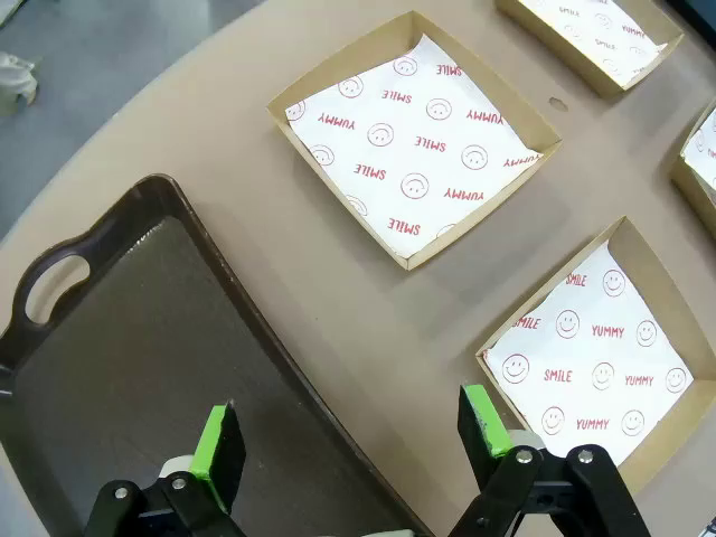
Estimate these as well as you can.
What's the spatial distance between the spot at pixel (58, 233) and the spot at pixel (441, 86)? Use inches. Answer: 13.1 in
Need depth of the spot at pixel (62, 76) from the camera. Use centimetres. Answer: 112.1 cm
